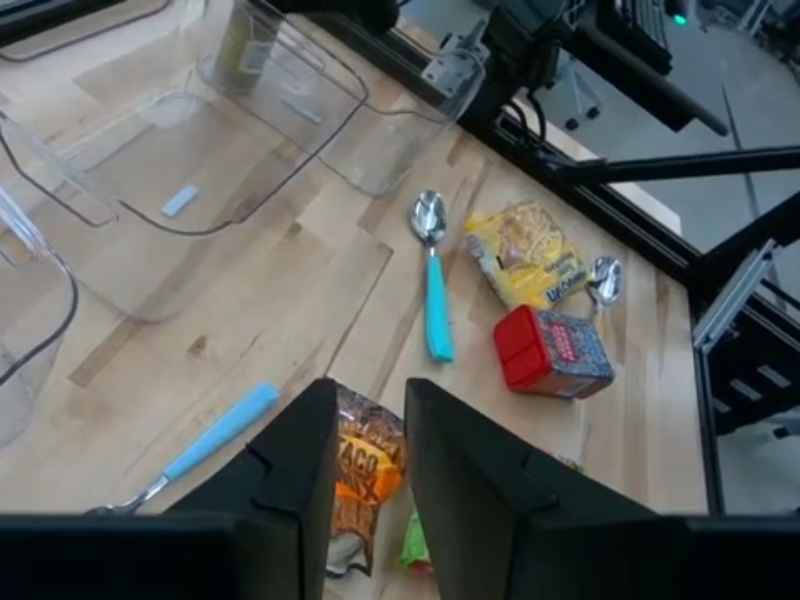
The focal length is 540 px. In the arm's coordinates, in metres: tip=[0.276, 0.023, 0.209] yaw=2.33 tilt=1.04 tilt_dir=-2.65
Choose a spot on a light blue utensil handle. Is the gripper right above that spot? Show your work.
Light blue utensil handle: pixel (255, 405)
Going straight down, the gripper lands at: (167, 580)
Offset right in the image ≈ 0.037 m
Offset up in the image ≈ 0.103 m
Image right, in the arm's axes = (cos(yaw), sin(yaw)) = (cos(2.33), sin(2.33)) = (-0.688, 0.725)
Image up, in the arm's axes = (-sin(yaw), cos(yaw)) = (-0.725, -0.688)
Move = offset right · image right + offset up · image up = 0.037 · (-0.688, 0.725) + 0.103 · (-0.725, -0.688) = (-0.100, -0.044) m
New position = tip + move = (0.276, 0.023) + (-0.100, -0.044) = (0.176, -0.021) m
Length of the move = √((-0.100)² + (-0.044)²) = 0.109 m
Lined up (within 0.02 m)? 0.109 ≥ 0.02, so no
